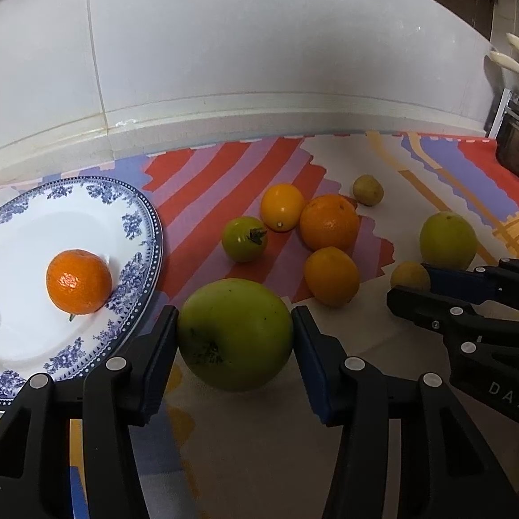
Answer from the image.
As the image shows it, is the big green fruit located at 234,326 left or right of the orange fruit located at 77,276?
right
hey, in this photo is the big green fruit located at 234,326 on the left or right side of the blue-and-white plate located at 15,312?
right
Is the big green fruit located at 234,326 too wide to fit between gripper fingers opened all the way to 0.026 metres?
yep
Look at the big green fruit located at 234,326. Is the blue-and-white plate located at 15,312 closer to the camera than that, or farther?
farther
